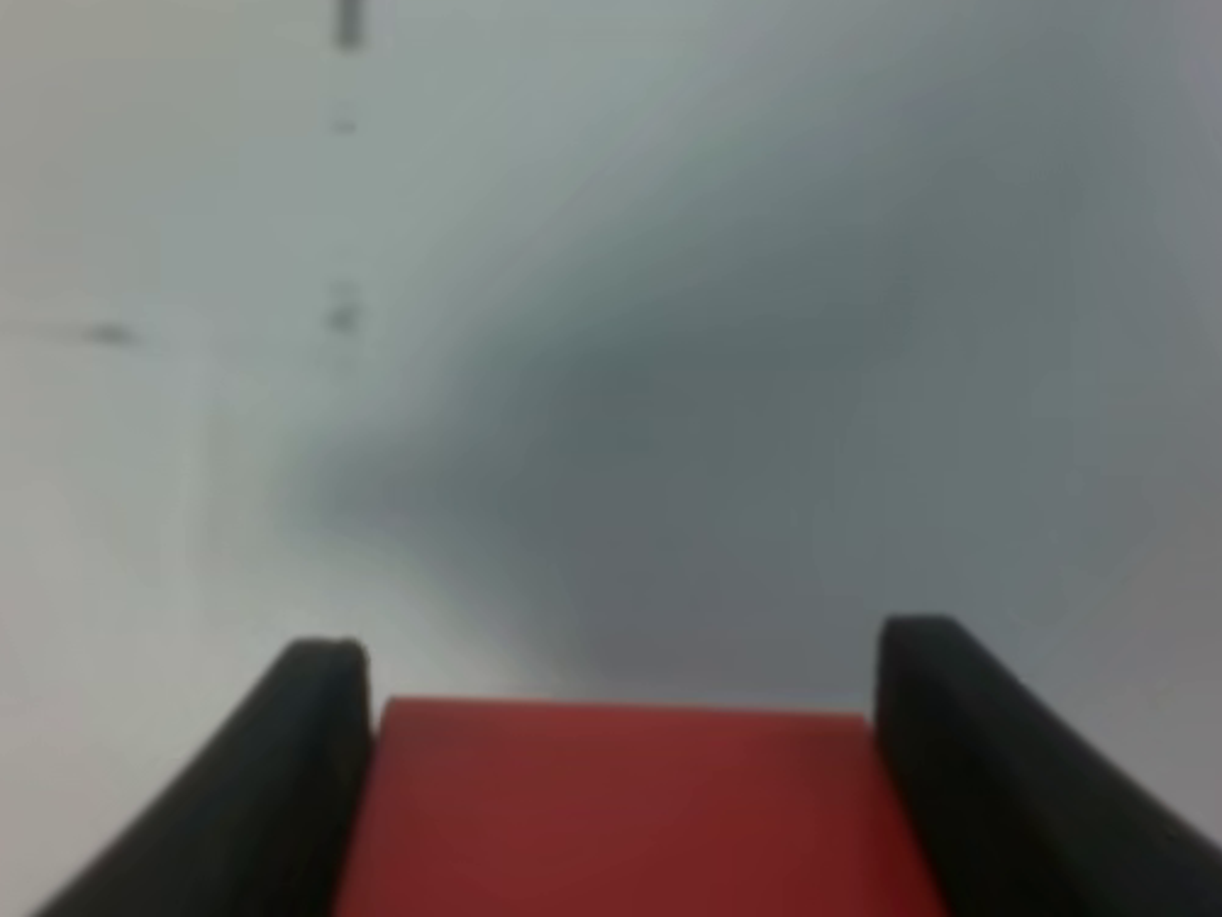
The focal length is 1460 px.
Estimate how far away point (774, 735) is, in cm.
12.0
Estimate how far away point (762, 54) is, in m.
0.177
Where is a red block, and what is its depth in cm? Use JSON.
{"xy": [506, 808], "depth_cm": 11.3}
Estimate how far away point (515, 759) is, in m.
0.118
